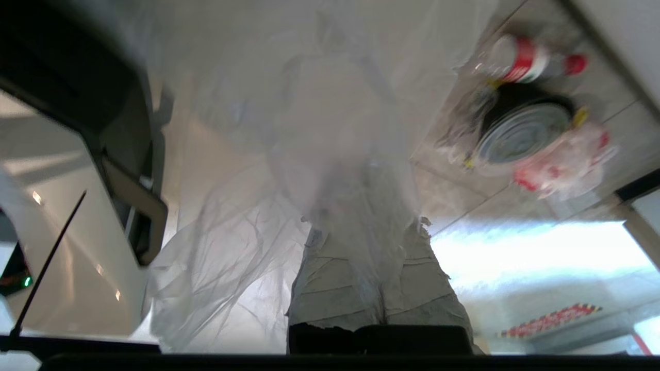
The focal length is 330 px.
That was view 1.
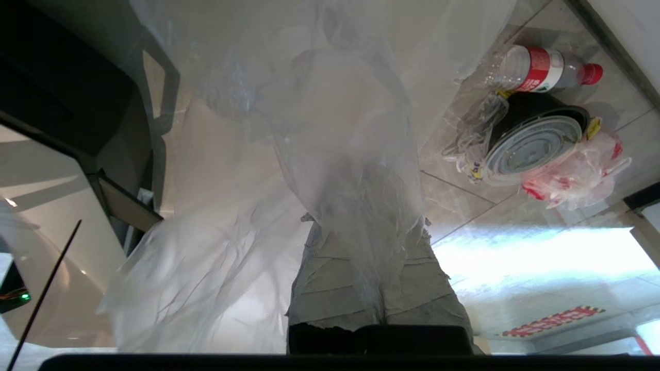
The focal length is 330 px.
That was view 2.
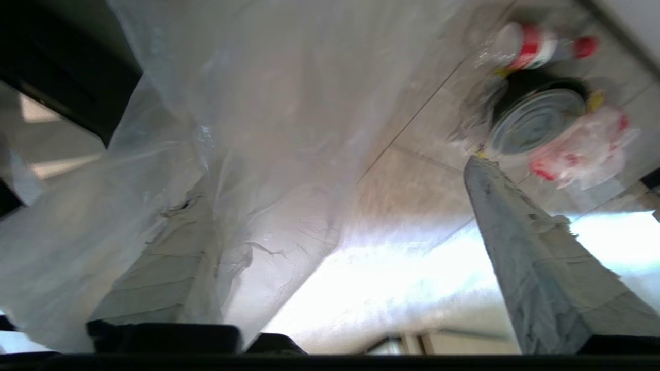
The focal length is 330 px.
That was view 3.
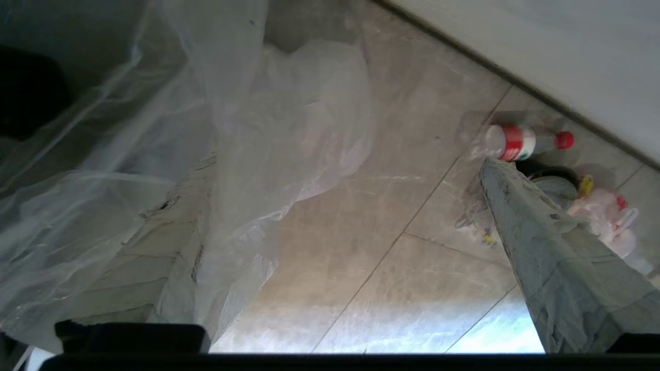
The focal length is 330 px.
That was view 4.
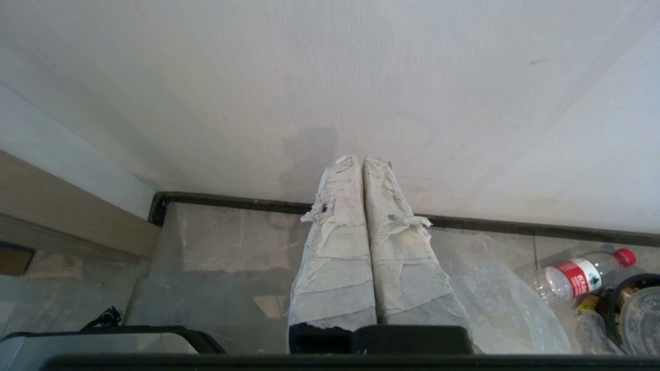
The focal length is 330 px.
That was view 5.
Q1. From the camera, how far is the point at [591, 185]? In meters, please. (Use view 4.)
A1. 0.671

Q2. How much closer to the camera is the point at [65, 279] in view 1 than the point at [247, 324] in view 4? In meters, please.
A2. 0.406

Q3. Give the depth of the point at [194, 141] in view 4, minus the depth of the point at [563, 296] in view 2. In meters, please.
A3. -1.171

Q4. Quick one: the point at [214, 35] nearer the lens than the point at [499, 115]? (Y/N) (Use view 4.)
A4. Y

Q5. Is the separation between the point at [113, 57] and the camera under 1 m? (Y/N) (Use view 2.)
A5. Y

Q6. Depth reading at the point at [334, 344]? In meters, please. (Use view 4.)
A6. 0.909

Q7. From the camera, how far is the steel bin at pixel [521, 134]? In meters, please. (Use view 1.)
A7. 0.620

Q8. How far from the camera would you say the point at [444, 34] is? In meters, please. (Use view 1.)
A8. 0.470

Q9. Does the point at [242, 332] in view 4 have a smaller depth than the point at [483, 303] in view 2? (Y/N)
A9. Y

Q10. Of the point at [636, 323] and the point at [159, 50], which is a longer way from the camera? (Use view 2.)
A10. point at [636, 323]

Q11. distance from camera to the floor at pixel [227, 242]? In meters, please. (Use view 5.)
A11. 0.716

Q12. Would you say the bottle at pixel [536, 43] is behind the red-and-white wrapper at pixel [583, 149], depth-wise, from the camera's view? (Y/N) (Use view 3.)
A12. N

